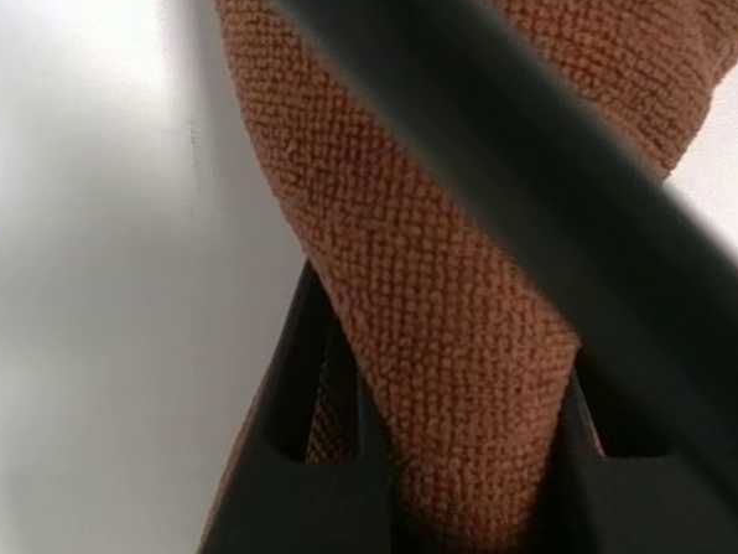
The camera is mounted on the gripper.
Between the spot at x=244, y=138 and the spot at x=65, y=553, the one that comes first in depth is the spot at x=244, y=138.
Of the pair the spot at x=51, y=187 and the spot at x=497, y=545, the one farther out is the spot at x=51, y=187.
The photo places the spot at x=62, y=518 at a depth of 17.7 centimeters.
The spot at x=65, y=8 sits 13.1 centimeters from the camera.
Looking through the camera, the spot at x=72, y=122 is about 13.9 centimeters away.
